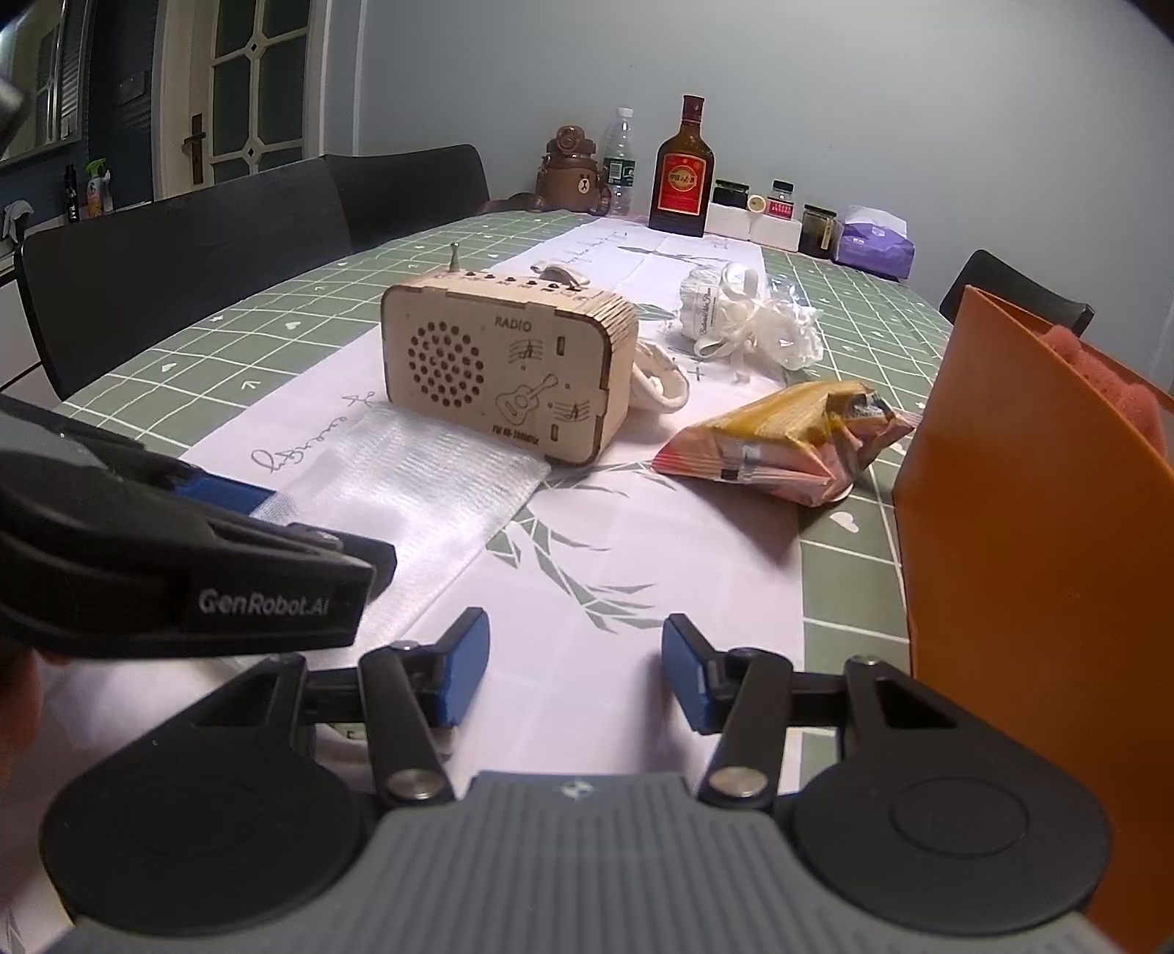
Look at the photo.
### Not the length, the width: how wide is the radio at 507,371? Answer in centimetres. A rough figure will do. Answer in JSON.
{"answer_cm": 7}

### Could you estimate how far the orange bag at 1028,529 is from the camera? Answer in centimetres. A rough figure will do. Answer in JSON.
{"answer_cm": 11}

### Now find how far the orange bag at 1028,529 is from the yellow snack bag at 786,445. Answer in centimetres. A rough figure will do. Answer in JSON.
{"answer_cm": 11}

### closer one? the yellow snack bag at 786,445 / the whitish strap at 661,382
Answer in JSON.
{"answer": "yellow snack bag"}

### Depth reading at the radio at 507,371? Answer in centimetres. A rough figure will do. Answer in JSON.
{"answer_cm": 23}

